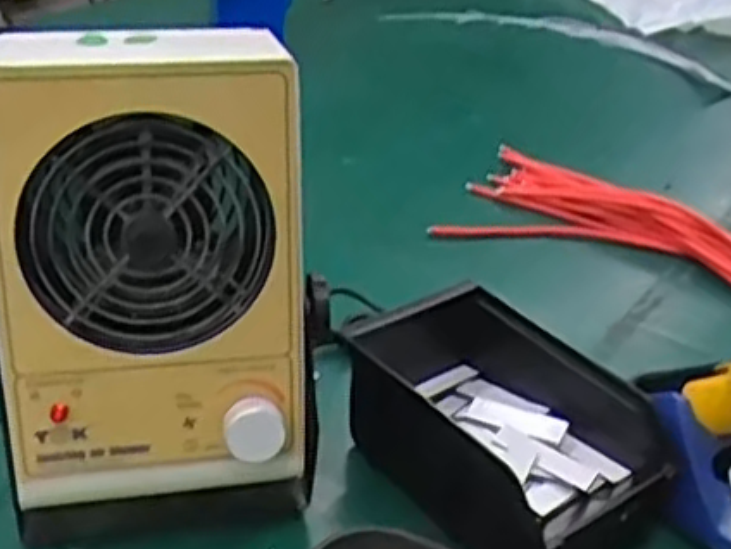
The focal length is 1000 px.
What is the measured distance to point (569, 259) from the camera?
791 mm

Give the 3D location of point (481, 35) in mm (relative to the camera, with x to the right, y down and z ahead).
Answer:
(142, -291, 1221)

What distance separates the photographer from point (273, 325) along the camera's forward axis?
0.475m

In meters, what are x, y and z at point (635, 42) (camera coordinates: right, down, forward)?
(0.302, -0.259, 1.121)

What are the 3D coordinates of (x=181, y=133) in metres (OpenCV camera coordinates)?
(-0.081, -0.062, 0.439)

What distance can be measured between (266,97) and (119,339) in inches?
5.25

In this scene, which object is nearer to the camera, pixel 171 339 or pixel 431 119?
pixel 171 339

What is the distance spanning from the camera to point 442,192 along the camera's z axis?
84.2cm

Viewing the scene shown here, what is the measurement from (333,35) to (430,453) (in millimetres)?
623

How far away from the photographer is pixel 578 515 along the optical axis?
531 millimetres

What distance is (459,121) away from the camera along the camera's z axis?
966mm

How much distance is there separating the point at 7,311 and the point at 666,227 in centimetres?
51.5

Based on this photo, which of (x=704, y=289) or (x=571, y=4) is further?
(x=571, y=4)

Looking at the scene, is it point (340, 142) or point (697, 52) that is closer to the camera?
point (340, 142)

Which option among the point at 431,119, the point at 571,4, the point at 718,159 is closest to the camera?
the point at 431,119

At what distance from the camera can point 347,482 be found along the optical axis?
1.908ft

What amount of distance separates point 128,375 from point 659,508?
0.286 m

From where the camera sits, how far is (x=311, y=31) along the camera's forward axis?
3.317 ft

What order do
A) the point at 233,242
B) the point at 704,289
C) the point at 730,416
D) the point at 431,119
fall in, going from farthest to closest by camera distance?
the point at 431,119, the point at 704,289, the point at 730,416, the point at 233,242

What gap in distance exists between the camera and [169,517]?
53.5cm

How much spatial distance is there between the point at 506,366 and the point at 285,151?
22.4 cm

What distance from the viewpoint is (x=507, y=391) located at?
0.603 meters
